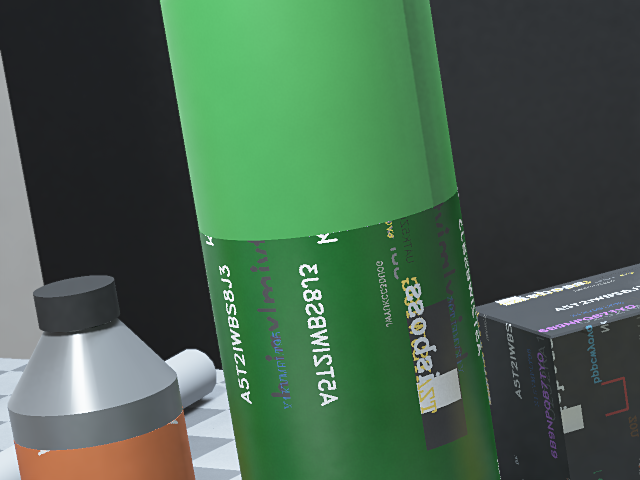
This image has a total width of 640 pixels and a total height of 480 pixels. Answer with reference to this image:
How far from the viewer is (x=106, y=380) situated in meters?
0.874

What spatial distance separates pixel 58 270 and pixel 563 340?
33.14 inches

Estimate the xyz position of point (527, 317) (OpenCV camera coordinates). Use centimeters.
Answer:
(8.0, 3.0, 94.3)

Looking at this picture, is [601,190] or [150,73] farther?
[150,73]

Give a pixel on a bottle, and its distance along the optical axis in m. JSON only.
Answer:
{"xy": [95, 394], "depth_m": 0.872}

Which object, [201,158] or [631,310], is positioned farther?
[631,310]

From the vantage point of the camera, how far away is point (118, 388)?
2.868 ft

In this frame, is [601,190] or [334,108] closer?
[334,108]

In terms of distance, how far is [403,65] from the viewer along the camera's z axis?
30.89 inches

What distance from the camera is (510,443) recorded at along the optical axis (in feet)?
3.154

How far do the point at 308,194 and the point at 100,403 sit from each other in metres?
0.138

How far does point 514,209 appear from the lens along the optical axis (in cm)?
145.1

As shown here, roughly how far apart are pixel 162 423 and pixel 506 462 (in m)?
0.158

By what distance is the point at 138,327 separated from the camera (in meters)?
1.673

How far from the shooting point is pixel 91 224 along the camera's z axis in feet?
5.497

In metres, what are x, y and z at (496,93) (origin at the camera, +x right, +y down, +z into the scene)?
(0.104, -0.086, 1.438)

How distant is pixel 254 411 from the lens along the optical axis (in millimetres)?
810

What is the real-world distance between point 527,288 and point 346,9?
0.707m
